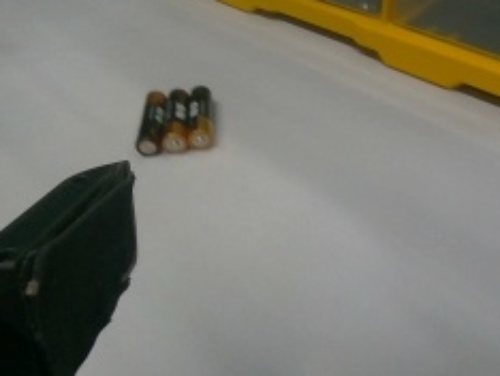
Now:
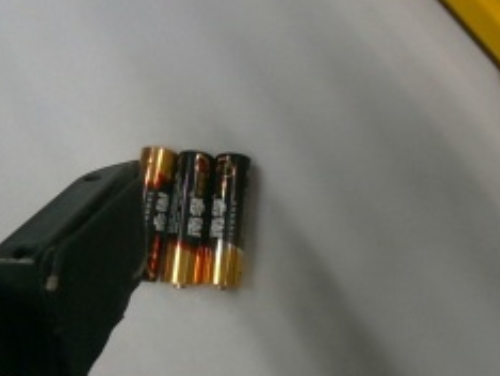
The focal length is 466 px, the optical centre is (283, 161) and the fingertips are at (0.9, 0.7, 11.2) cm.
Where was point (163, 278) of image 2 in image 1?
[164, 150]
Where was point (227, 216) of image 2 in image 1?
[199, 108]
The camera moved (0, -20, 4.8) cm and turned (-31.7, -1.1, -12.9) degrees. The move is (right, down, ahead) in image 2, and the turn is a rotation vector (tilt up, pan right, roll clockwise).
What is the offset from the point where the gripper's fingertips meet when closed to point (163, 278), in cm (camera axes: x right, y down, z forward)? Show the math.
Same point in image 1: (164, 150)
Lens distortion: small
Without the rotation = (164, 150) rotated by (31.7, 1.1, 12.9) degrees = (190, -173)
Disparity in y = -173 − 278 = -451 px
Pixels from centre = -173 − 161 = -334 px
Depth = (focal length × move down − pixels from centre × move ahead) / disparity = (466 × (-20) − (-334) × 4.8) / (-451) = (-9320 − (-1603.2)) / (-451) = -7716.8 / (-451) = 17.1 cm
Right of the camera = (x − centre x) × depth / focal length = (163 − 283) × 17.1 / 466 = -4.4 cm
Down from the camera = (y − centre y) × depth / focal length = (278 − 161) × 17.1 / 466 = 4.3 cm
Offset = (right, down, depth) − fingertips = (-4.4, 4.3, 17.1) − (0.9, 0.7, 11.2) = (-5.3, 3.6, 5.9) cm
Would the fingertips close on that exact spot? no
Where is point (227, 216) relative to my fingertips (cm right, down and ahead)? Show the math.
Same point in image 1: (199, 108)
Lens distortion: small
Without the rotation = (199, 108) rotated by (31.7, 1.1, 12.9) degrees = (239, -226)
Disparity in y = -226 − 216 = -442 px
Pixels from centre = -226 − 161 = -387 px
Depth = (focal length × move down − pixels from centre × move ahead) / disparity = (466 × (-20) − (-387) × 4.8) / (-442) = (-9320 − (-1857.6)) / (-442) = -7462.4 / (-442) = 16.9 cm
Right of the camera = (x − centre x) × depth / focal length = (227 − 283) × 16.9 / 466 = -2.0 cm
Down from the camera = (y − centre y) × depth / focal length = (216 − 161) × 16.9 / 466 = 2.0 cm
Offset = (right, down, depth) − fingertips = (-2.0, 2.0, 16.9) − (0.9, 0.7, 11.2) = (-2.9, 1.3, 5.7) cm
Would the fingertips close on that exact spot? no
